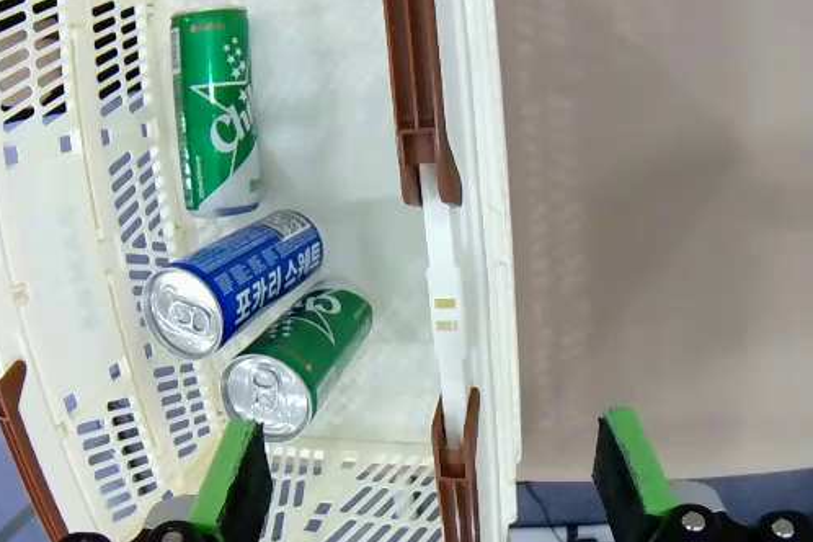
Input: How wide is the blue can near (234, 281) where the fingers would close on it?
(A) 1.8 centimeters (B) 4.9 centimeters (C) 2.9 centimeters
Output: B
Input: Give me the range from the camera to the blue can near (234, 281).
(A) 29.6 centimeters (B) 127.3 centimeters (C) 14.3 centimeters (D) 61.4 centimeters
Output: A
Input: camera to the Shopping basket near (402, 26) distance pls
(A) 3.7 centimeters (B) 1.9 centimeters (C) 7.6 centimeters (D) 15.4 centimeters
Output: D
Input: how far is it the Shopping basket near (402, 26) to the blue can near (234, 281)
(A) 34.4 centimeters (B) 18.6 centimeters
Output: B
